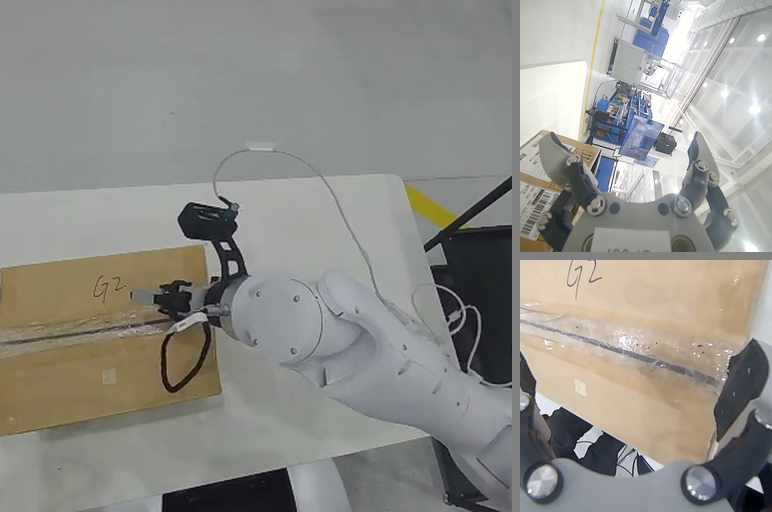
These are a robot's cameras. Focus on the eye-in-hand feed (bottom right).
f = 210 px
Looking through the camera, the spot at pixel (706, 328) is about 15.2 cm away.
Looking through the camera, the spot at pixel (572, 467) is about 7.4 cm away.
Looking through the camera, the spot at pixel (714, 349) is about 15.7 cm away.
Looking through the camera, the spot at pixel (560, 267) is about 19.8 cm away.
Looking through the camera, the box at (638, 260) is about 15.5 cm away.
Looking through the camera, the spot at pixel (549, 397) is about 31.6 cm away.
